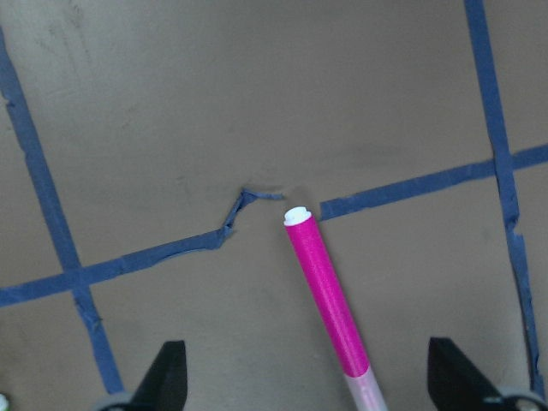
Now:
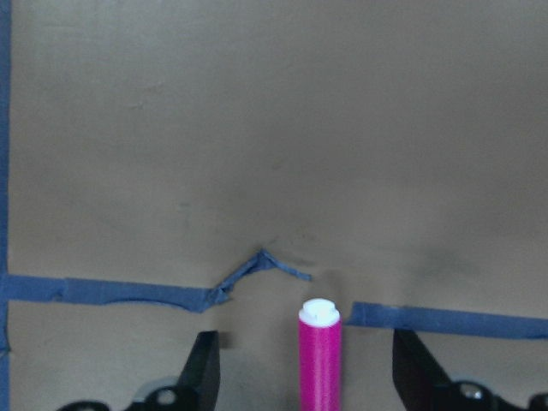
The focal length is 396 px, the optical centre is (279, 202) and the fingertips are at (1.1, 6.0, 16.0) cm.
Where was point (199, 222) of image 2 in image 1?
[194, 186]
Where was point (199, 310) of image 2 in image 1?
[217, 246]
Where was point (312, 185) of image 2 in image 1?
[259, 134]
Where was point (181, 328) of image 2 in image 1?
[210, 263]
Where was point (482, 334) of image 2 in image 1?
[420, 193]
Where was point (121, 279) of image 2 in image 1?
[157, 244]
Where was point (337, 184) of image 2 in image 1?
[276, 127]
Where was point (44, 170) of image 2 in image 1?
[81, 189]
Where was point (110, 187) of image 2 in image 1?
[127, 185]
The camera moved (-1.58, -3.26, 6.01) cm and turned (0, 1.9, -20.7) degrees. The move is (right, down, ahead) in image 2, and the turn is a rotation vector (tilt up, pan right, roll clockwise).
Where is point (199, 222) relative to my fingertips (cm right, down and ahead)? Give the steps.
Same point in image 1: (194, 186)
Lens distortion: small
With the camera's turn undone = (194, 186) rotated by (0, -1.9, 20.7) degrees = (192, 154)
Parallax in y = 154 − 222 = -68 px
Pixels from centre = 154 − 202 = -48 px
Depth = (focal length × move down − pixels from centre × move ahead) / parallax = (396 × (-3.26) − (-48) × 6.01) / (-68) = (-1290.96 − (-288.48)) / (-68) = -1002.48 / (-68) = 14.7 cm
Right of the camera = (x − centre x) × depth / focal length = (199 − 279) × 14.7 / 396 = -3.0 cm
Down from the camera = (y − centre y) × depth / focal length = (222 − 202) × 14.7 / 396 = 0.7 cm
From the fingertips = (right, down, depth) − fingertips = (-3.0, 0.7, 14.7) − (1.1, 6.0, 16.0) = (-4.1, -5.3, -1.3) cm
Between the fingers? no
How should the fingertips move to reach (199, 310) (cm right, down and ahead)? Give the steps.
Same point in image 1: (217, 246)
Lens distortion: small
With the camera's turn undone = (217, 246) rotated by (0, -1.9, 20.7) degrees = (192, 219)
Parallax in y = 219 − 310 = -91 px
Pixels from centre = 219 − 202 = 17 px
Depth = (focal length × move down − pixels from centre × move ahead) / parallax = (396 × (-3.26) − 17 × 6.01) / (-91) = (-1290.96 − 102.17) / (-91) = -1393.13 / (-91) = 15.3 cm
Right of the camera = (x − centre x) × depth / focal length = (199 − 279) × 15.3 / 396 = -3.1 cm
Down from the camera = (y − centre y) × depth / focal length = (310 − 202) × 15.3 / 396 = 4.2 cm
From the fingertips = (right, down, depth) − fingertips = (-3.1, 4.2, 15.3) − (1.1, 6.0, 16.0) = (-4.2, -1.8, -0.7) cm
Between the fingers? no
